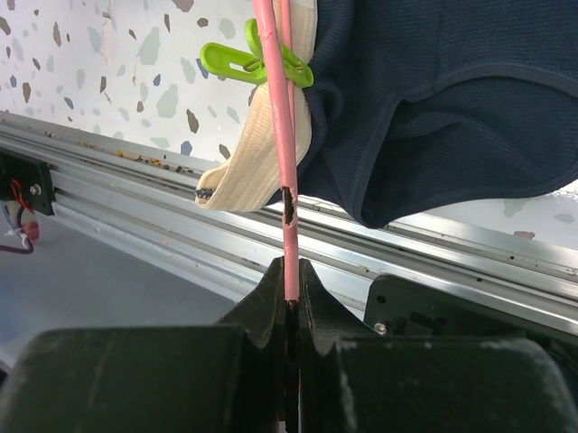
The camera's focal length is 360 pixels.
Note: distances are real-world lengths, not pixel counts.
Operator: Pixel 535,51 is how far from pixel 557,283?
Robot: Around 13.1 cm, point to point.
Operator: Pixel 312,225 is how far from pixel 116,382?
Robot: Around 24.7 cm, point to point.
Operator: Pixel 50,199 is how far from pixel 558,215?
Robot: Around 51.5 cm, point to point.
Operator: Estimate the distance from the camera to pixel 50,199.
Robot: Around 44.0 cm.
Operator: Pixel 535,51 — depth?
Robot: 16.5 cm from the camera.
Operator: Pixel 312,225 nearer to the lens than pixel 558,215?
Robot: Nope.
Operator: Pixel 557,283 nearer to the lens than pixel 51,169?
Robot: Yep.
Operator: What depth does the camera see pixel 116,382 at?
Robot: I'd estimate 3.1 cm.
